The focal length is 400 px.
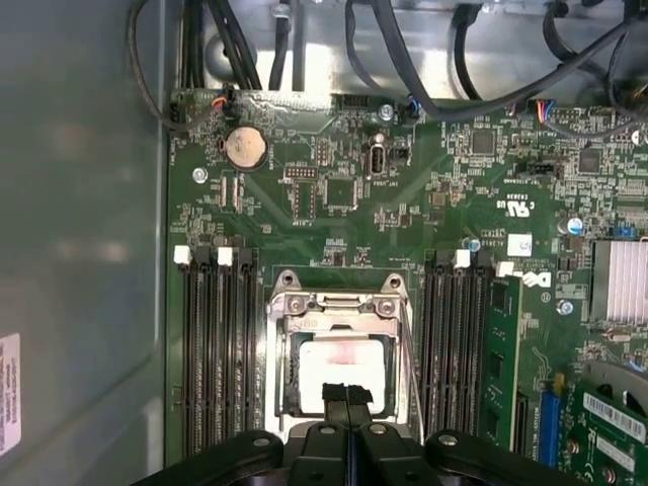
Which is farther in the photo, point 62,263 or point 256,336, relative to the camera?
point 256,336

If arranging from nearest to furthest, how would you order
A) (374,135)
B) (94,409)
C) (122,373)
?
1. (94,409)
2. (122,373)
3. (374,135)

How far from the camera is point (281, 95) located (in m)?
0.207

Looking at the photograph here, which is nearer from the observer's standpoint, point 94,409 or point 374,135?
point 94,409

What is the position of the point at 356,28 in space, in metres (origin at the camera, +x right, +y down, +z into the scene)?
(0.018, -0.121, 0.220)

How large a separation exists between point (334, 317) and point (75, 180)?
12.9 centimetres

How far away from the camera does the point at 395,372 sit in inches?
8.33

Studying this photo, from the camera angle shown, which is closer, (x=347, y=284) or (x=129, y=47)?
(x=129, y=47)

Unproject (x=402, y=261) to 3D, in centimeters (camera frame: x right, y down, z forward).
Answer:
(4.2, 0.7, 21.3)

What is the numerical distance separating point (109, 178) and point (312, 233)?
3.84 inches

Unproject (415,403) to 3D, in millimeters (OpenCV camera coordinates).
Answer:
(50, 84, 216)

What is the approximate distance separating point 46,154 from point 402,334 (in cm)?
17.2

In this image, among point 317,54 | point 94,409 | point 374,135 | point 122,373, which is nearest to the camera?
point 94,409

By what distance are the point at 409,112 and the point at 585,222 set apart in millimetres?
114

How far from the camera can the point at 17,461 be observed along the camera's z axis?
108 millimetres

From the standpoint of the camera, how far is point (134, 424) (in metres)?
0.184

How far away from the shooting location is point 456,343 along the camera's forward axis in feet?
0.701

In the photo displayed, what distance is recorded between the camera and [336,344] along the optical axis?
0.206m

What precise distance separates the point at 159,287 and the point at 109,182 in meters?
0.068

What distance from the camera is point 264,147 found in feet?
0.662

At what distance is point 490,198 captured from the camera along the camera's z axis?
21.3 centimetres

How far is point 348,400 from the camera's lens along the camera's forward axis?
0.144 m

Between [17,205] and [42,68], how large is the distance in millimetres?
40
